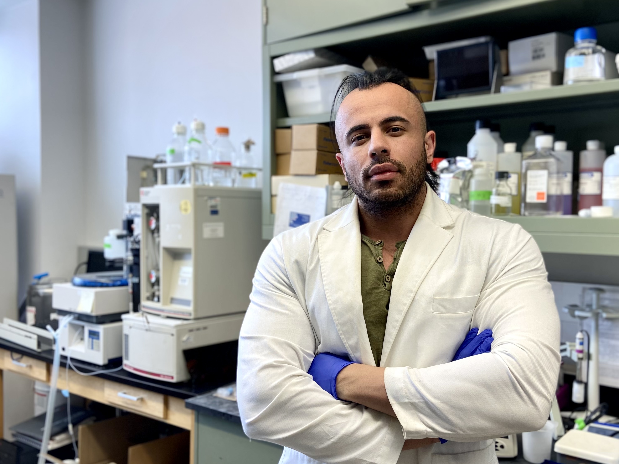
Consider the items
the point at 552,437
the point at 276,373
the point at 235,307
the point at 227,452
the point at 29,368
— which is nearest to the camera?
the point at 276,373

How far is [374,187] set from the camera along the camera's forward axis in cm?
119

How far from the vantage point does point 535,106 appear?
5.76 ft

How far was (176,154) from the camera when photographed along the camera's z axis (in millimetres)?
2492

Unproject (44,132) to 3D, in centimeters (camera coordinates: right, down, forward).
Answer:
(-152, -57, 349)

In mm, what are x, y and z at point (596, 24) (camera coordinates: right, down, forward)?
(866, -625, 1753)

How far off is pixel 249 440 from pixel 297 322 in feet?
2.36

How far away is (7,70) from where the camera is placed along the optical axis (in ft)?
12.1

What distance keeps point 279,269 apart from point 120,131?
252cm

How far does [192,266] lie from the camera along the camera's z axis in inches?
82.3

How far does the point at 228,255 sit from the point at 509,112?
1.11 metres

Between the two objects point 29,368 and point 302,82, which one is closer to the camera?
point 302,82

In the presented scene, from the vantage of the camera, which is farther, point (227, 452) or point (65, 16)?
point (65, 16)

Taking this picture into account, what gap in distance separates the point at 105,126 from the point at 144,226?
155 centimetres

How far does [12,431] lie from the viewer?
9.55 ft

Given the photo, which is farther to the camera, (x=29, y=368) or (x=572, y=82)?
(x=29, y=368)

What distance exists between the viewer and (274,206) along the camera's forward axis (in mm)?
2108

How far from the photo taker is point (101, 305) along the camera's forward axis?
2.35m

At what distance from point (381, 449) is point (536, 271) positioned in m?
0.46

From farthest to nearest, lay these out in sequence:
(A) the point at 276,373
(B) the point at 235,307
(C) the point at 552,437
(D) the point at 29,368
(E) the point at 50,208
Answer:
(E) the point at 50,208 > (D) the point at 29,368 > (B) the point at 235,307 > (C) the point at 552,437 > (A) the point at 276,373

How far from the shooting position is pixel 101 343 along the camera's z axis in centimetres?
232

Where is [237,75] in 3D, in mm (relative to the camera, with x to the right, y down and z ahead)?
(-341, -747, 2862)

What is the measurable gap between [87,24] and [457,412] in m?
3.48
